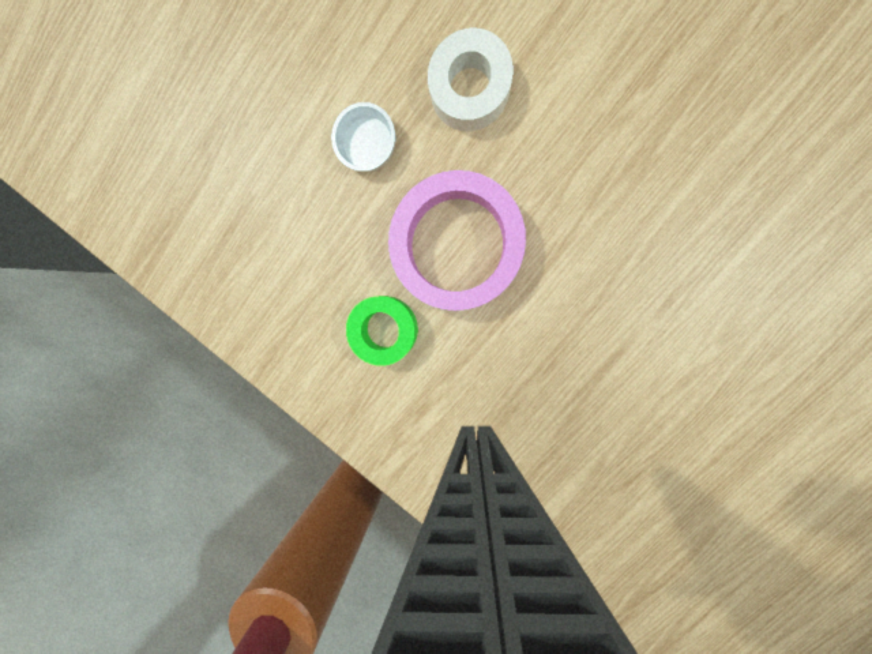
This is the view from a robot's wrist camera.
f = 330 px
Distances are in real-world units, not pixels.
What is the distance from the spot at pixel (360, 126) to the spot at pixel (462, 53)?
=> 0.094 m
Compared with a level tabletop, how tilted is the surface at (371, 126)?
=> 1 deg
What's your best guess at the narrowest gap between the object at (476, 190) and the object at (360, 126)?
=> 0.034 m
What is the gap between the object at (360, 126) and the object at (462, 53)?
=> 0.035 m
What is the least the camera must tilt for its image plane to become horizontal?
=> 9 deg
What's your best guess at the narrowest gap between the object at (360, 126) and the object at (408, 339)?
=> 0.100 m
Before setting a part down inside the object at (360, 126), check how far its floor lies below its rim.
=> 0.011 m
